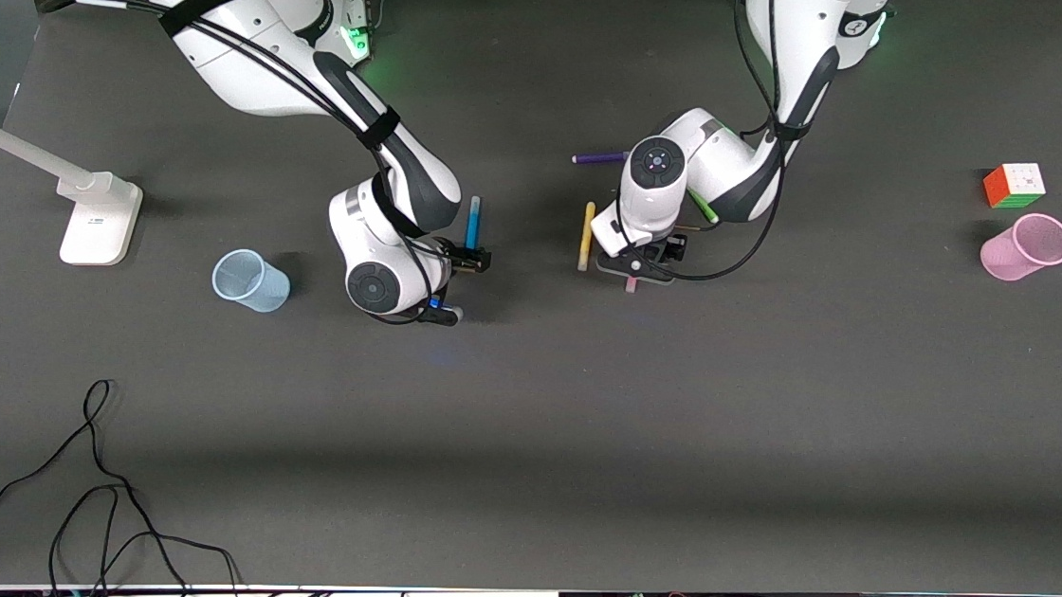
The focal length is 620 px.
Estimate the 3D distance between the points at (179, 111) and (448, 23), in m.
0.58
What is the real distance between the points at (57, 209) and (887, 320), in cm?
154.1
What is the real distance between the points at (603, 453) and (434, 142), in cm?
66.0
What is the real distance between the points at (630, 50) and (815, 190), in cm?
45.8
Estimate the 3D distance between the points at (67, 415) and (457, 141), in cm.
82.2
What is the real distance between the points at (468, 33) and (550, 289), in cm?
58.4
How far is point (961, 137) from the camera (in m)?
1.16
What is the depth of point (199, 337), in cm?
108.7
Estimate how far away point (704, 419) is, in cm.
100.4
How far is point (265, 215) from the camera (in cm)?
116.8
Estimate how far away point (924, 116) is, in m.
1.18
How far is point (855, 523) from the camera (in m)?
0.94
